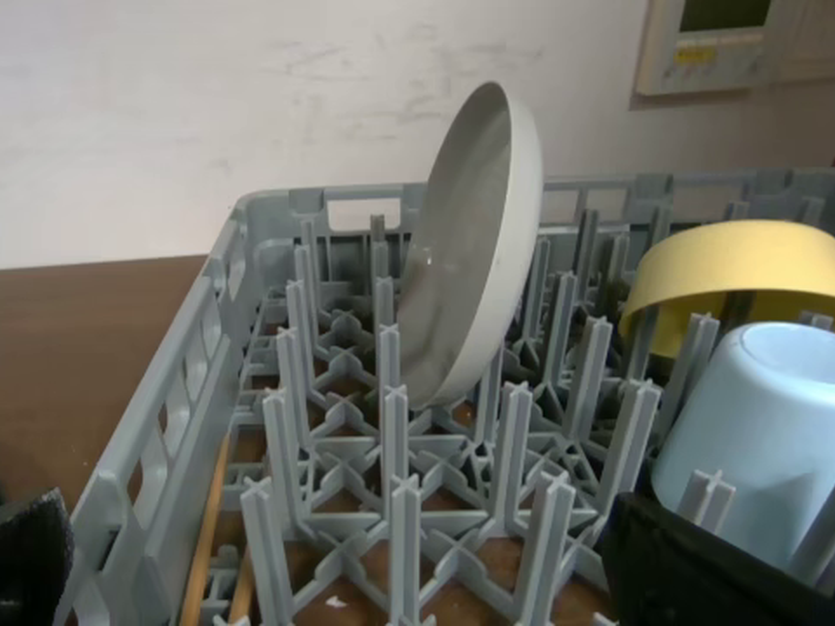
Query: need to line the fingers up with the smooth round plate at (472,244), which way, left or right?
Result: Right
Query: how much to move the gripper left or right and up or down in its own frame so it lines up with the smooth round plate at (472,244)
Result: 0.081 m right, then 0.033 m down
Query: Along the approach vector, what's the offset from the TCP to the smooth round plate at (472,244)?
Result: Roughly 0.255 m
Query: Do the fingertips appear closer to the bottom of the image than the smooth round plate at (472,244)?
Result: Yes
